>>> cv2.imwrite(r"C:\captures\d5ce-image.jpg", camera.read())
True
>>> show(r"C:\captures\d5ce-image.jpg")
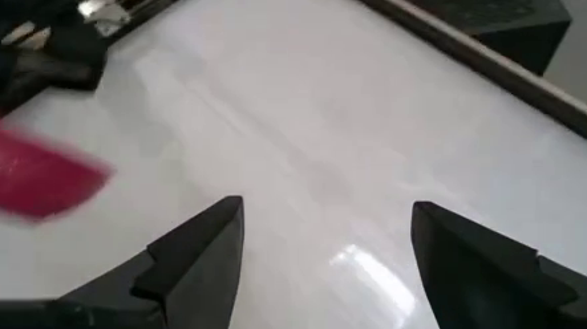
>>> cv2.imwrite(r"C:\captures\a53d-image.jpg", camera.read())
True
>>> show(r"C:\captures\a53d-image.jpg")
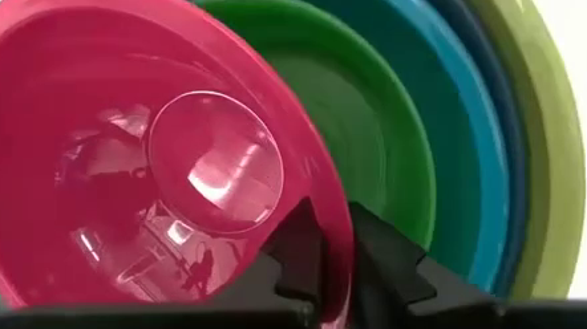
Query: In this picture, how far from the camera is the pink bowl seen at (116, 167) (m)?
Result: 0.15 m
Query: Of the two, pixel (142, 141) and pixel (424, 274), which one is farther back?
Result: pixel (142, 141)
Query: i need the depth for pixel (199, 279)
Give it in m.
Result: 0.15 m
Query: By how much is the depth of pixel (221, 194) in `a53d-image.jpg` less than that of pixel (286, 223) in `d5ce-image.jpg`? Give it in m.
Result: 0.39 m
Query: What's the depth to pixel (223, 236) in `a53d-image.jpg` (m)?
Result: 0.15 m
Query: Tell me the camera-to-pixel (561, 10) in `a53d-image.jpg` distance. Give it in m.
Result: 0.17 m
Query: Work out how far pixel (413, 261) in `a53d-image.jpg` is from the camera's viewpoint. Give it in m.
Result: 0.07 m
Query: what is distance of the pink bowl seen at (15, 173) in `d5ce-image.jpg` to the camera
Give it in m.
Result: 0.24 m
